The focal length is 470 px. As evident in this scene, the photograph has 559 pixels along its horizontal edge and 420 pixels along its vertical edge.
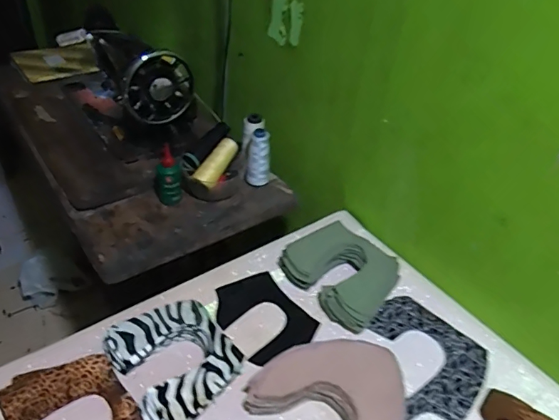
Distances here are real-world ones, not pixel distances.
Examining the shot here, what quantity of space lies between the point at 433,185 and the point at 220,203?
387 millimetres

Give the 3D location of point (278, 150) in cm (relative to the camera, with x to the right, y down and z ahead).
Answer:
(-0.3, -12.1, 95.6)

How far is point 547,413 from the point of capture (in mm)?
594

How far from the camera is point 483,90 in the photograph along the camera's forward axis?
58.6 centimetres

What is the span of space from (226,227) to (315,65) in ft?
1.048

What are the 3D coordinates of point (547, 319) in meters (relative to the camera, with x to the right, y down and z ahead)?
(0.349, 0.142, 0.621)

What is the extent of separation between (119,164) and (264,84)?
0.324 m

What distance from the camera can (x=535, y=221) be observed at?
0.584m

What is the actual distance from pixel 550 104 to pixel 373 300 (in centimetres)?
34.7

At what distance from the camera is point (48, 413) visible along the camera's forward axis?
0.557m

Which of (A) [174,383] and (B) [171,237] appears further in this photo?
(B) [171,237]

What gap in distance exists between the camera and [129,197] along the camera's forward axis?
0.871 meters

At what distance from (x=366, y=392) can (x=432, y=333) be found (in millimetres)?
160

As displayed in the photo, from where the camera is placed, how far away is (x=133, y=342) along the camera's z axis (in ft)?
1.973

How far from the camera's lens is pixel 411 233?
754 millimetres

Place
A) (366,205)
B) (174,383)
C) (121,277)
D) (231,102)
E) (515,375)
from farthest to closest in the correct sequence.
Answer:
(231,102), (366,205), (121,277), (515,375), (174,383)

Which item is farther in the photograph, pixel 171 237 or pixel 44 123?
pixel 44 123

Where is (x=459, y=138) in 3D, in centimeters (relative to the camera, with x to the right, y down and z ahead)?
(24.2, -9.6, 63.8)

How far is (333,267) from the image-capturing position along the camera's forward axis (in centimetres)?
74.1

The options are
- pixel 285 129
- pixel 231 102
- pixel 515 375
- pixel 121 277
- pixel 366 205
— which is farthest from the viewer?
pixel 231 102

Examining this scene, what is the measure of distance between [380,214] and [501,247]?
0.688ft

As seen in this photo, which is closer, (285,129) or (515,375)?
(515,375)

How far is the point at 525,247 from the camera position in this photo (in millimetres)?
612
